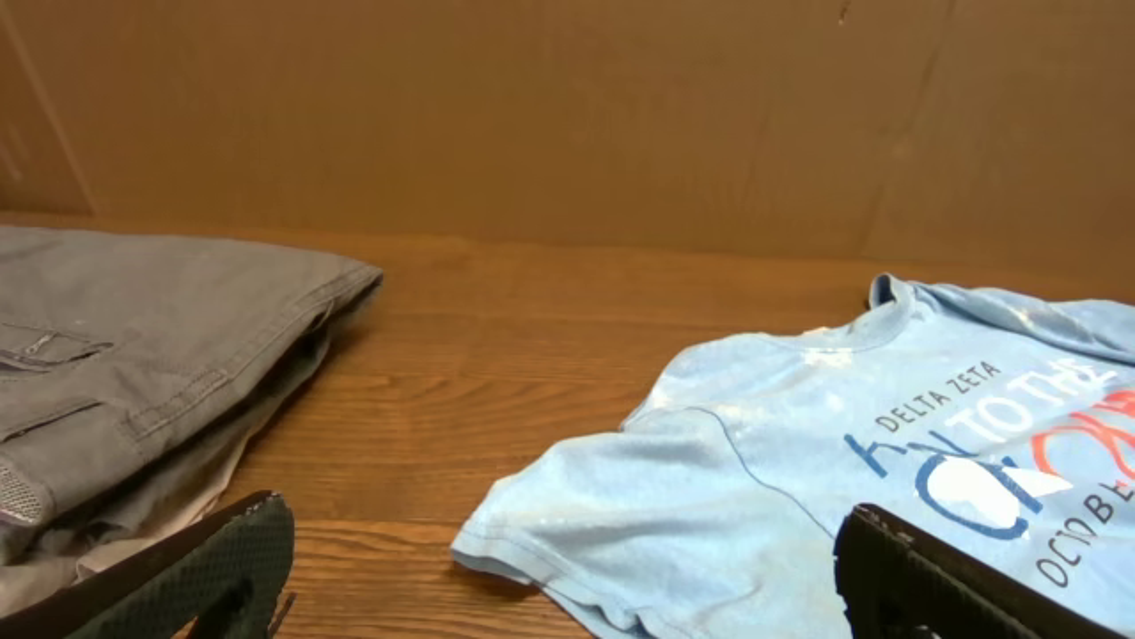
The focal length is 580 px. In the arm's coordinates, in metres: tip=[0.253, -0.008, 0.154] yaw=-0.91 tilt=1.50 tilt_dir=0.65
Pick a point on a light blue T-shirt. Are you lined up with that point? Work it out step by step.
Light blue T-shirt: pixel (944, 410)
Where the gripper would land if lowered vertically: below the image
Error right in the image ≈ 0.283 m
Error up in the image ≈ 0.256 m
Image right, in the arm's axes = (cos(yaw), sin(yaw)) = (cos(-0.91), sin(-0.91)) = (0.614, -0.790)
Image up, in the arm's axes = (-sin(yaw), cos(yaw)) = (0.790, 0.614)
Move = error right × image right + error up × image up = 0.283 × (0.614, -0.790) + 0.256 × (0.790, 0.614) = (0.376, -0.066) m
Target = tip + move = (0.253, -0.008) + (0.376, -0.066) = (0.629, -0.074) m
Length of the move = √(0.376² + (-0.066)²) = 0.382 m
Lined up (within 0.02 m)? 0.382 ≥ 0.02, so no
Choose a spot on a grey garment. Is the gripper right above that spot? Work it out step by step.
Grey garment: pixel (151, 322)
Where the gripper would land if lowered vertically: below the image
Error right in the image ≈ -0.218 m
Error up in the image ≈ 0.201 m
Image right, in the arm's axes = (cos(yaw), sin(yaw)) = (cos(-0.91), sin(-0.91)) = (0.614, -0.790)
Image up, in the arm's axes = (-sin(yaw), cos(yaw)) = (0.790, 0.614)
Move = error right × image right + error up × image up = -0.218 × (0.614, -0.790) + 0.201 × (0.790, 0.614) = (0.025, 0.296) m
Target = tip + move = (0.253, -0.008) + (0.025, 0.296) = (0.278, 0.288) m
Length of the move = √(0.025² + 0.296²) = 0.297 m
Lined up (within 0.02 m)? 0.297 ≥ 0.02, so no
